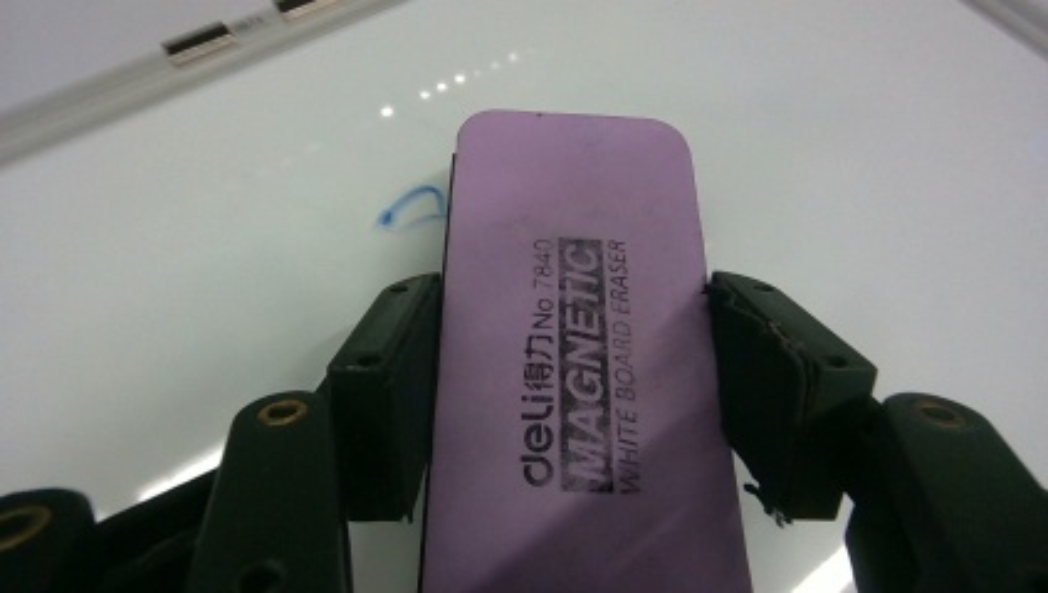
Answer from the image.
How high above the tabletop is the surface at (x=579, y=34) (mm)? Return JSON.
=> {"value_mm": 0}
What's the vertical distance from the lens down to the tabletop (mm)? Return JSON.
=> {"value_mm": 118}
